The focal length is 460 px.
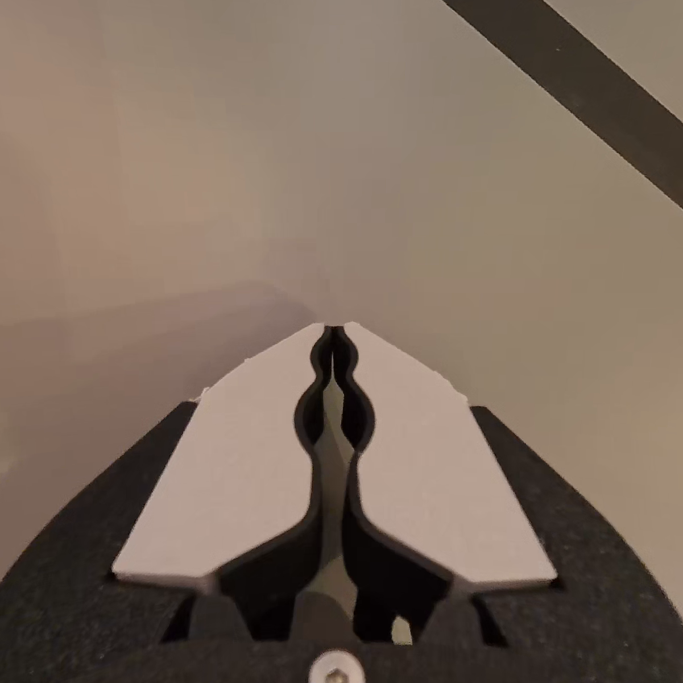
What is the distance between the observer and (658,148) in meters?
0.229

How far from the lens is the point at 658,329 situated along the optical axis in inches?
7.73

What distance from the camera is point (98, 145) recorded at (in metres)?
0.153

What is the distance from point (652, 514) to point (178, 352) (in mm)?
179

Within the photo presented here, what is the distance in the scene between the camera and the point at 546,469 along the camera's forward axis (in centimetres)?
8.0

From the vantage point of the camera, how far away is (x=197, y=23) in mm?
178

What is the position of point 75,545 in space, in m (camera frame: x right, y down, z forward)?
(-0.039, 0.030, 0.064)

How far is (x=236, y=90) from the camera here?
6.85 inches

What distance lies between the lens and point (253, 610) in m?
0.069

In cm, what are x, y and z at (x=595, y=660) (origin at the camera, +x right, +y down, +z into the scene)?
(3.0, 3.9, 5.3)

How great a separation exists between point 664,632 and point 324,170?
0.531 ft

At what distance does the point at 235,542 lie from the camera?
6.6cm

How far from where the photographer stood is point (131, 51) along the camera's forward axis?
0.548 feet

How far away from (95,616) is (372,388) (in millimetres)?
62

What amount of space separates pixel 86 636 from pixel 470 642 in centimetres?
4.7

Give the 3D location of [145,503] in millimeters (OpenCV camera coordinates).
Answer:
(-31, 26, 71)

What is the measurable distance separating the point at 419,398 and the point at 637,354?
14.0cm
